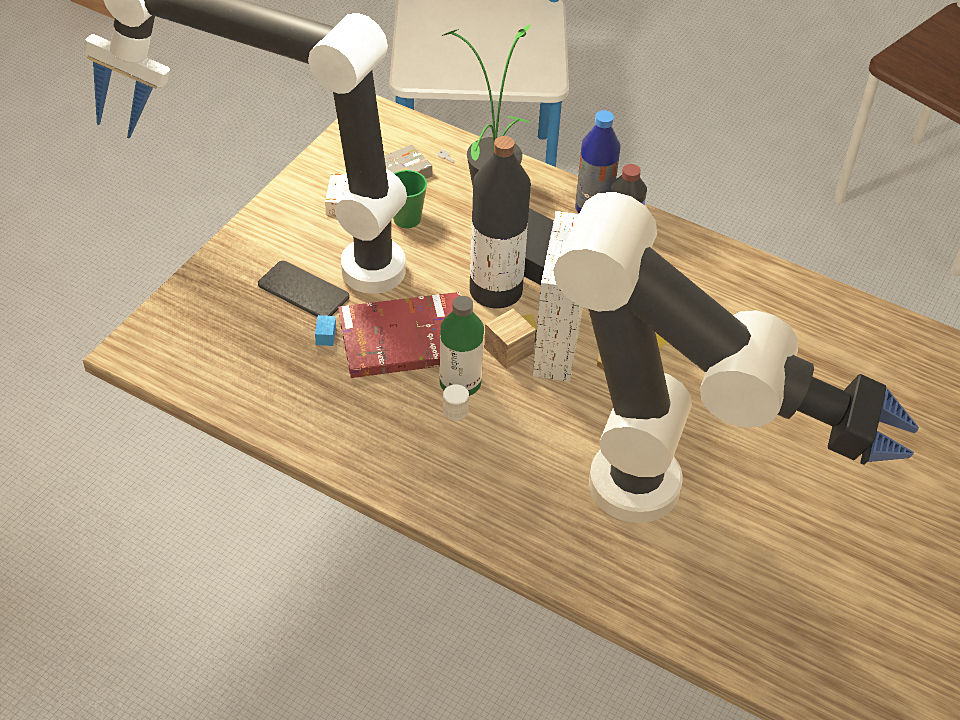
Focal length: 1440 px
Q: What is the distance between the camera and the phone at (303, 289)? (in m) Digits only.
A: 2.34
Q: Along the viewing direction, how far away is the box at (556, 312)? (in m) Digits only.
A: 2.13
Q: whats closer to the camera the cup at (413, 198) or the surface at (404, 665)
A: cup at (413, 198)
